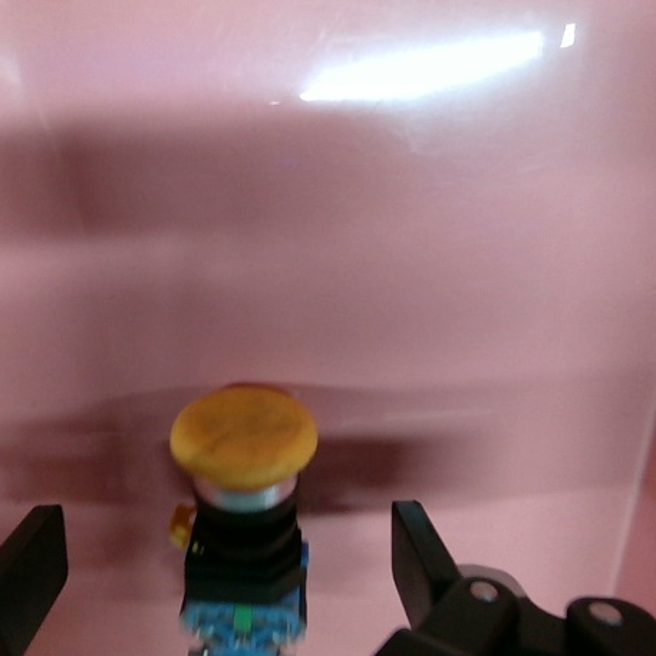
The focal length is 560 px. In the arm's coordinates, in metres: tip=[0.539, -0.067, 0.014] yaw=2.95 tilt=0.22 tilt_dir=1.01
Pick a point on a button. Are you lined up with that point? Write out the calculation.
Button: at (243, 432)
Going straight down, the gripper lands at: (229, 516)
Gap right in the image ≈ 0.004 m
Gap up in the image ≈ 0.024 m
Image right, in the arm's axes = (cos(yaw), sin(yaw)) = (cos(2.95), sin(2.95)) = (-0.982, 0.190)
Image up, in the arm's axes = (-sin(yaw), cos(yaw)) = (-0.190, -0.982)
Move = gap right · image right + gap up · image up = 0.004 · (-0.982, 0.190) + 0.024 · (-0.190, -0.982) = (-0.008, -0.023) m
New position = tip + move = (0.539, -0.067) + (-0.008, -0.023) = (0.531, -0.090) m
Distance to move = √((-0.008)² + (-0.023)²) = 0.024 m
Lined up (within 0.02 m)? 0.024 ≥ 0.02, so no
